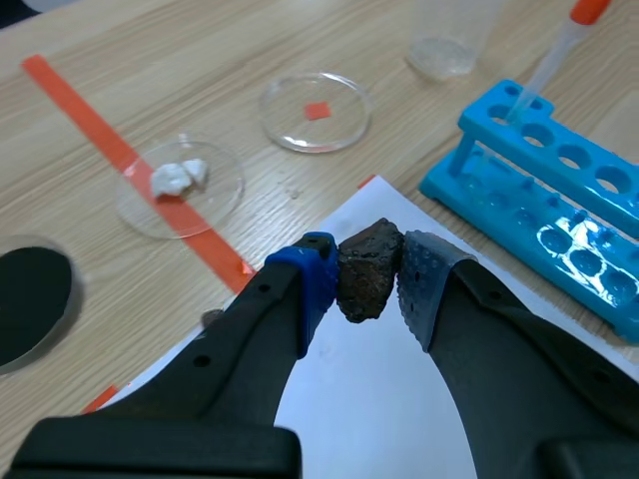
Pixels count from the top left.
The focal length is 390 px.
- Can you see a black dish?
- yes
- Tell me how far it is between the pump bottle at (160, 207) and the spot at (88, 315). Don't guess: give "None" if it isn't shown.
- None
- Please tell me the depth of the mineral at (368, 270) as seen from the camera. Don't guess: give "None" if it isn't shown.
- That's 0.136 m.
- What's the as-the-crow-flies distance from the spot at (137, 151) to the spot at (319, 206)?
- Approximately 0.151 m.
